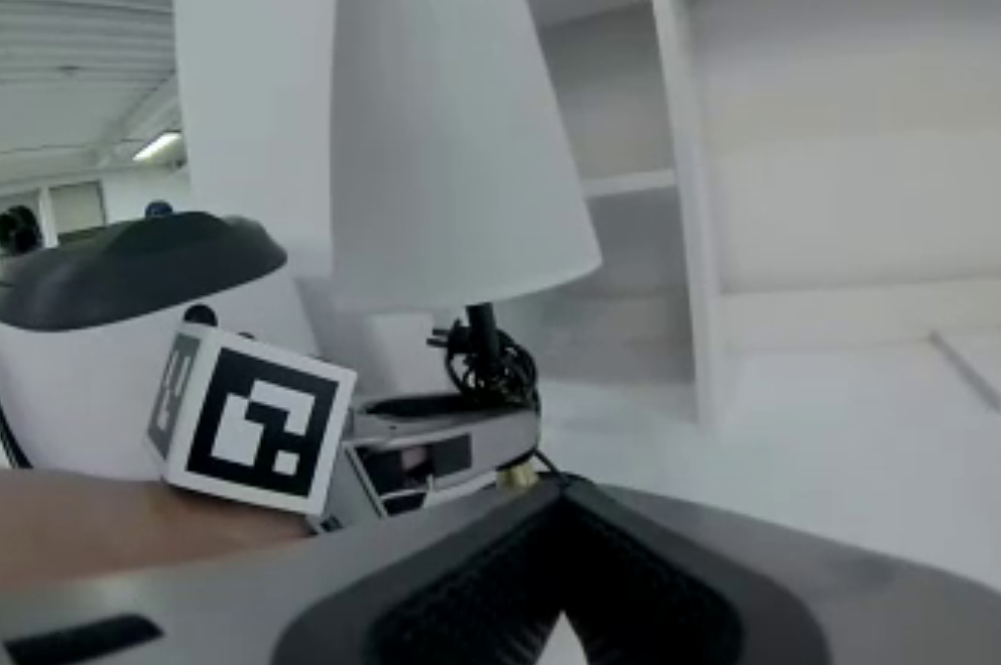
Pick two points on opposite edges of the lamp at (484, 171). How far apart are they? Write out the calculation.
Actual size ≈ 12.7 cm
Edge pixels: (330, 180), (572, 167)
Apparent size = sqrt((572 - 330)^2 + (180 - 167)^2) = 242 px
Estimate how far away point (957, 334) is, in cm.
50.4
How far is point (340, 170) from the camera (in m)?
0.223
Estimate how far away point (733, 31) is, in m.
0.556
